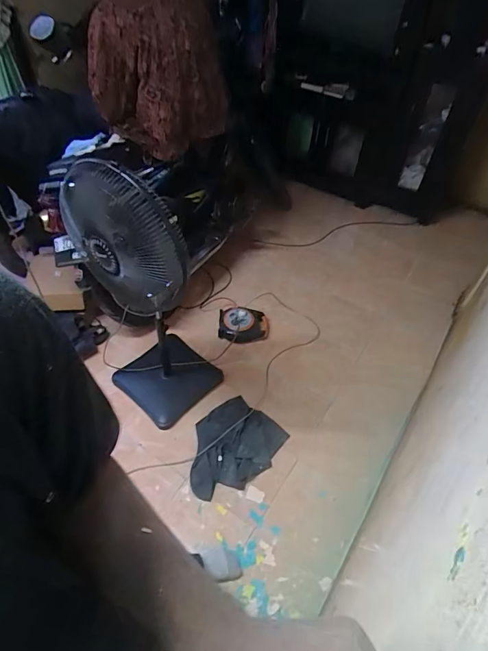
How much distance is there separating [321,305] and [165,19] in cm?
141.6

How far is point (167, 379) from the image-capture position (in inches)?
67.69

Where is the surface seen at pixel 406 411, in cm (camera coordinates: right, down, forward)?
(65.7, 34.7, 164.7)

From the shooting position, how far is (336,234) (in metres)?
2.422

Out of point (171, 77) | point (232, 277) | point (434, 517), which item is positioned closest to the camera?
point (434, 517)

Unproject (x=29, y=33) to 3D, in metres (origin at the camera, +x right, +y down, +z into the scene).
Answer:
(-0.924, -1.261, 1.760)

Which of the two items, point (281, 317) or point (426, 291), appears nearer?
point (281, 317)

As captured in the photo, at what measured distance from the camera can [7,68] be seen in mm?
1699

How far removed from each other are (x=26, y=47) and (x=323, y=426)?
2.084 meters

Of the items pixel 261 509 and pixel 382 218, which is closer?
pixel 261 509

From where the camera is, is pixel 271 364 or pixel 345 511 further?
pixel 271 364

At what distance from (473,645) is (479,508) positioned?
0.603 ft

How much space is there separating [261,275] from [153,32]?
124.1 centimetres

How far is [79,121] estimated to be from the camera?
5.145 feet

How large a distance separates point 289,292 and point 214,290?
1.295 ft

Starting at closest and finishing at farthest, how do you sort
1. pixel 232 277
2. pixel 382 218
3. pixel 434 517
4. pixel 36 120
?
pixel 434 517
pixel 36 120
pixel 232 277
pixel 382 218

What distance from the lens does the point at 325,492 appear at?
1.460 metres

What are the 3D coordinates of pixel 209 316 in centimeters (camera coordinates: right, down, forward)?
(-16.9, -4.5, 199.1)

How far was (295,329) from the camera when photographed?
1.981m

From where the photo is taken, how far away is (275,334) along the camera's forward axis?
1936 mm

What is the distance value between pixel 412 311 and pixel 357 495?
3.545ft

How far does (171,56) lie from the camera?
1252 millimetres

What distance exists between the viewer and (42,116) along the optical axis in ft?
5.197
